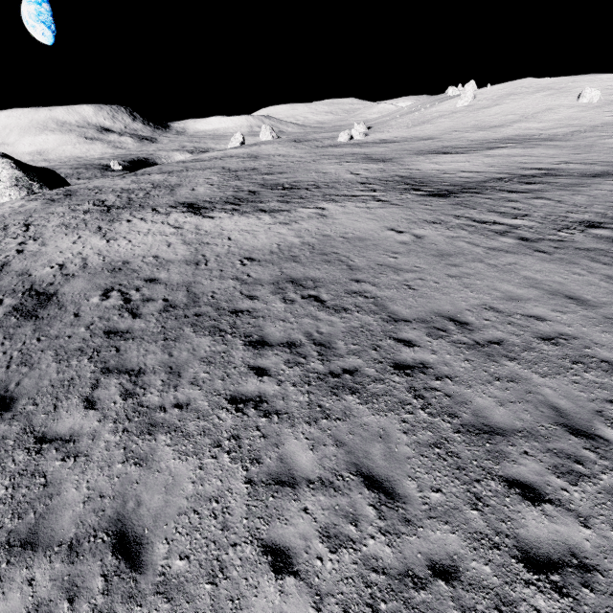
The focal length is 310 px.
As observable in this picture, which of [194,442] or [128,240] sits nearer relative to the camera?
[194,442]

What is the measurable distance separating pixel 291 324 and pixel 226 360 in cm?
236

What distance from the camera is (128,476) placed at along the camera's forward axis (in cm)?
578

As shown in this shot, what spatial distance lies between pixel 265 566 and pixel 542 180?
31840mm

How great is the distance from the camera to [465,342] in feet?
27.5

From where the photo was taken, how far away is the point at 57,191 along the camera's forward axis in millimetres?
39812

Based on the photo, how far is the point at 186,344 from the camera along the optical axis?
30.4ft

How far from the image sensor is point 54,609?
4203 mm

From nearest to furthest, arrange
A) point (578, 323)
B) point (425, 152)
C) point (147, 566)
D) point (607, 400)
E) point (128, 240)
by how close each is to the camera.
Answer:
point (147, 566) → point (607, 400) → point (578, 323) → point (128, 240) → point (425, 152)

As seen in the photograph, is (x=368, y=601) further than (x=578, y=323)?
No

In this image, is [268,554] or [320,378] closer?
[268,554]

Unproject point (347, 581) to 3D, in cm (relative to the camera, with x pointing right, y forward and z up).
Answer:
(56, 422, -379)

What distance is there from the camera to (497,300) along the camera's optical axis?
33.0ft

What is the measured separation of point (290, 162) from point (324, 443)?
50.4 m

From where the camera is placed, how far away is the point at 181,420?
268 inches

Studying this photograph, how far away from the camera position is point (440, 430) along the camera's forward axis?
20.1 ft

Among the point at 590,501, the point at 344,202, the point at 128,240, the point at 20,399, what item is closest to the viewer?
the point at 590,501

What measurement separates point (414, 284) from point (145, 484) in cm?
992

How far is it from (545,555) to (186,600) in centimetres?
503

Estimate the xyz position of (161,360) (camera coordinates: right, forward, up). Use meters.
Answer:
(-4.11, 8.67, -1.53)

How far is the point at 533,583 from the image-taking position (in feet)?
13.3

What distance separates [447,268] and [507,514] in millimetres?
9323

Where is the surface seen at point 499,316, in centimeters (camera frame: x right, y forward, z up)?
(585, 929, -30)
